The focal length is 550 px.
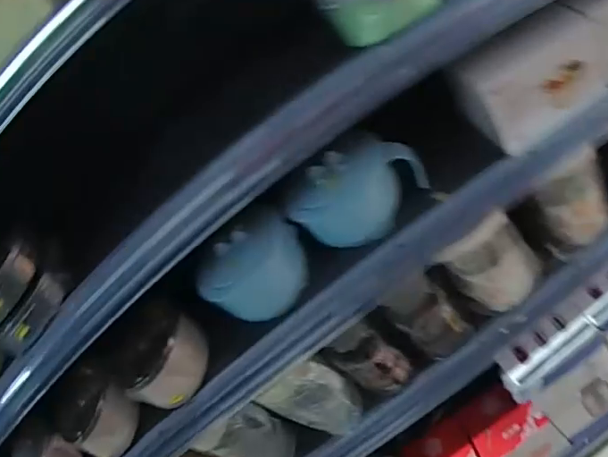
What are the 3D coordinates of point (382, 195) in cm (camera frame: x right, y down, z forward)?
(10.4, -4.3, 72.4)

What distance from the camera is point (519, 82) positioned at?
646 mm

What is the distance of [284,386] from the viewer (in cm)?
80.7

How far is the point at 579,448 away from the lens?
1208mm

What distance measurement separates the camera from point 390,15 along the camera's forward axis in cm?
53.8

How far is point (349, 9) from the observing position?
544 millimetres

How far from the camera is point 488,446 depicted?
113.8cm

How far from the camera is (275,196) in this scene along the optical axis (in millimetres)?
745

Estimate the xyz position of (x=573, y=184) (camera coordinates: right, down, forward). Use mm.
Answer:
(417, -70, 777)

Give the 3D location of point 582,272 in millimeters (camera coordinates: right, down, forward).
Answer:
(488, 82, 876)

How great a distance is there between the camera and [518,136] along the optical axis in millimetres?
681

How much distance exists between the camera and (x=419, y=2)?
21.27 inches
